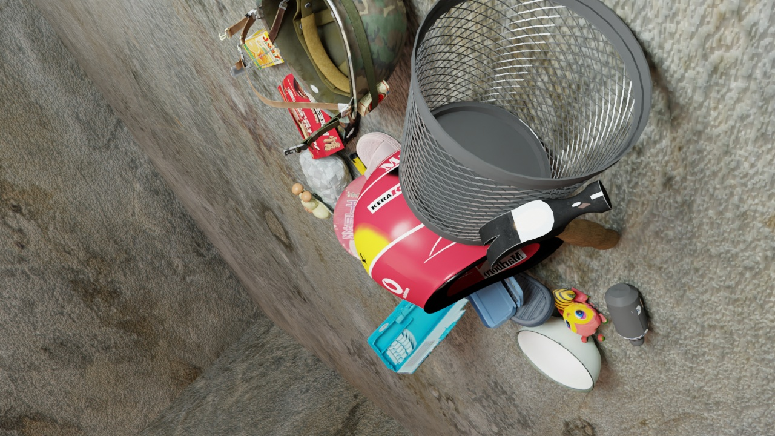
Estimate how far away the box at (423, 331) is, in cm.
113.1
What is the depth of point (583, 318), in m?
0.872
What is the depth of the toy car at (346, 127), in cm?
100.4
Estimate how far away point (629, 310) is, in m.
0.779
